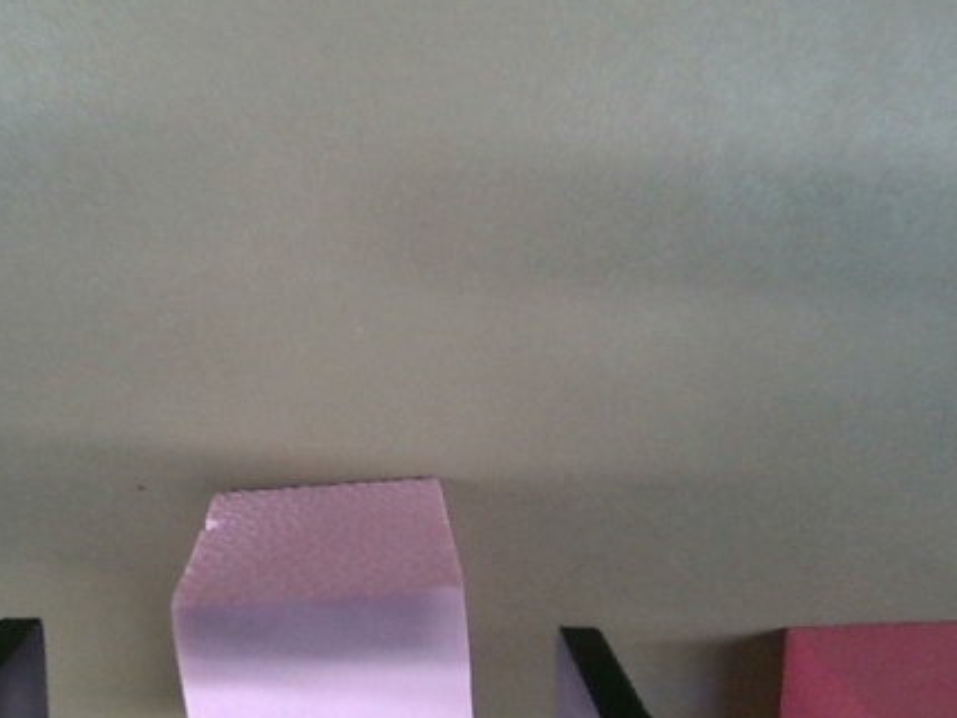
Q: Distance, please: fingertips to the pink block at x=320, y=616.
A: 10 mm away.
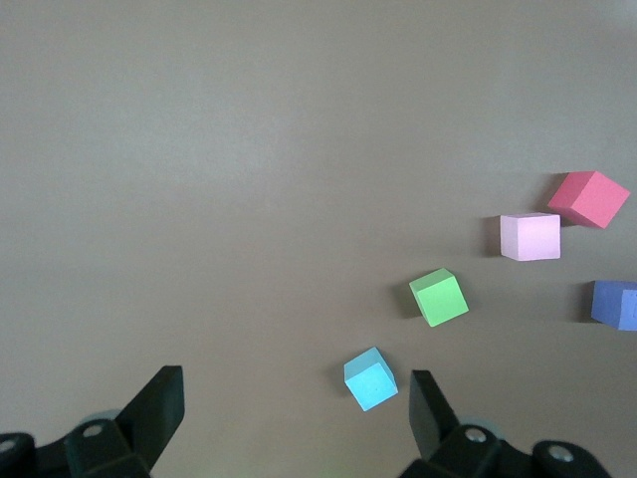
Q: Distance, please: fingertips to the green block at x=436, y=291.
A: 436 mm away.
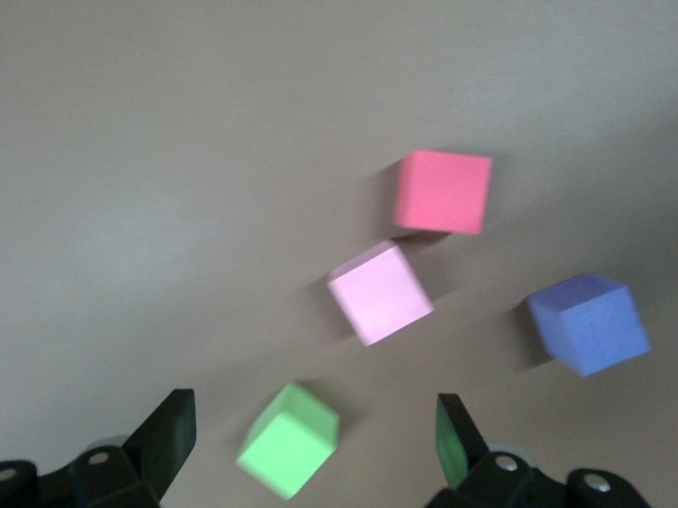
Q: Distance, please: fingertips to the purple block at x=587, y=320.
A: 263 mm away.
